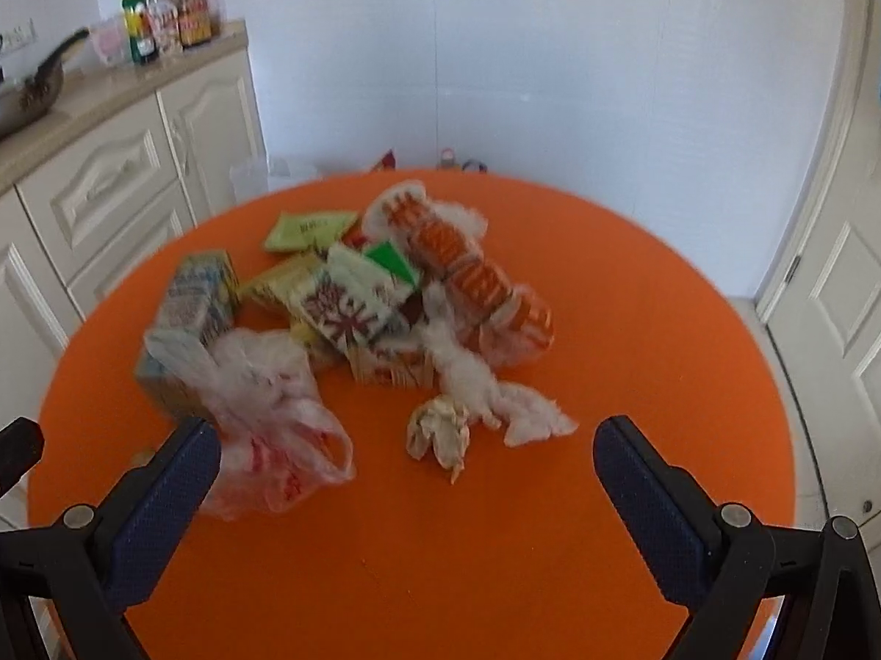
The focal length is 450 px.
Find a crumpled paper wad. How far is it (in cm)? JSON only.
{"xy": [439, 431], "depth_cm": 22.4}
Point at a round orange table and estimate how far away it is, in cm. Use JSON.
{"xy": [414, 598], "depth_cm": 17.0}
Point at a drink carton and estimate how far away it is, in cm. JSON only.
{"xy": [190, 320], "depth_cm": 24.5}
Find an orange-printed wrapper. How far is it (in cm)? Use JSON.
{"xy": [473, 276], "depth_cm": 27.9}
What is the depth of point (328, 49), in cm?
100.9
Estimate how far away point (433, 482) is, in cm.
21.7
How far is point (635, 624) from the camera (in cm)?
14.6
